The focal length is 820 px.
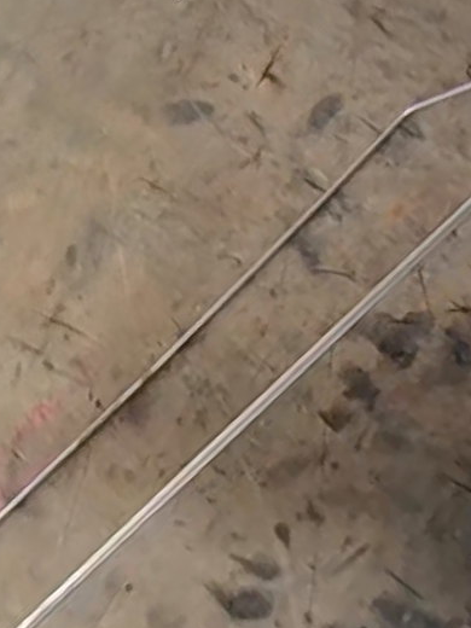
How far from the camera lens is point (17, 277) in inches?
23.93

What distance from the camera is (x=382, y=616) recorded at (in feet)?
2.028

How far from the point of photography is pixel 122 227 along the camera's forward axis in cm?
61.3

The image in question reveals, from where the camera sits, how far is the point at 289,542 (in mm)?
614

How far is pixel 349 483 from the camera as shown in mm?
619

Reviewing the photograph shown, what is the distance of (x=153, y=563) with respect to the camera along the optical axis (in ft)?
1.984

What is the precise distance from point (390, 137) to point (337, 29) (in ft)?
0.311

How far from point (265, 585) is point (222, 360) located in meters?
0.156

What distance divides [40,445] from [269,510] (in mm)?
169

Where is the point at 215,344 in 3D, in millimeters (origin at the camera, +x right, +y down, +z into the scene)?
(-15, 21, 615)

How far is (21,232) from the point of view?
23.97 inches

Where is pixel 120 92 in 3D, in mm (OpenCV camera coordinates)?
(-89, -171, 615)

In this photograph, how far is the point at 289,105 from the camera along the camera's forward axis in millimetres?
626

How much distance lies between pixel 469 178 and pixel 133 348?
0.931ft

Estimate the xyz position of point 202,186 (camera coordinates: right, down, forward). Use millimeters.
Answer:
(-25, -97, 618)

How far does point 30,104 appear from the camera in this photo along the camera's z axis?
61.3 centimetres

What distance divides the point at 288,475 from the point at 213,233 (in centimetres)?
18.1

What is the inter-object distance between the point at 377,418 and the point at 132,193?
24.3 cm
